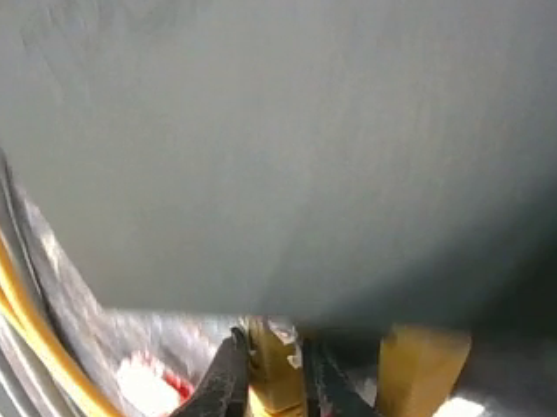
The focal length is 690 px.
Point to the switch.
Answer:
(433, 69)

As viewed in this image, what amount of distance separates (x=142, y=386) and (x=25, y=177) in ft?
0.325

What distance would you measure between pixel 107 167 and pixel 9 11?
0.094ft

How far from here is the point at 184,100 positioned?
91 millimetres

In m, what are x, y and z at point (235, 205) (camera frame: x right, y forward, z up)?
(-0.006, 0.097, 0.000)

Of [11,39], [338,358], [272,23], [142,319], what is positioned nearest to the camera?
[272,23]

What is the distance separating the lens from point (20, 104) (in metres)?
0.128

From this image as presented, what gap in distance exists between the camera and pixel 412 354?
11.1 centimetres

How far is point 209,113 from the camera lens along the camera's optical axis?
8.9 centimetres

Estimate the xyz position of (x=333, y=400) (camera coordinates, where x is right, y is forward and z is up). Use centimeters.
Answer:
(0.8, 10.3, -2.9)

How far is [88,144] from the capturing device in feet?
0.388

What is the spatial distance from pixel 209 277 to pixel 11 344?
0.207 meters

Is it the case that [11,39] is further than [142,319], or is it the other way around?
[142,319]

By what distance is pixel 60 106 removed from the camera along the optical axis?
117 millimetres

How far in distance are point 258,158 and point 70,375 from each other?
16.4cm

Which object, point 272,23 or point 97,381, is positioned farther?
point 97,381

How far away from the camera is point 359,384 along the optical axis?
0.141 m

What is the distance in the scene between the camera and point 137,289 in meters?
0.144
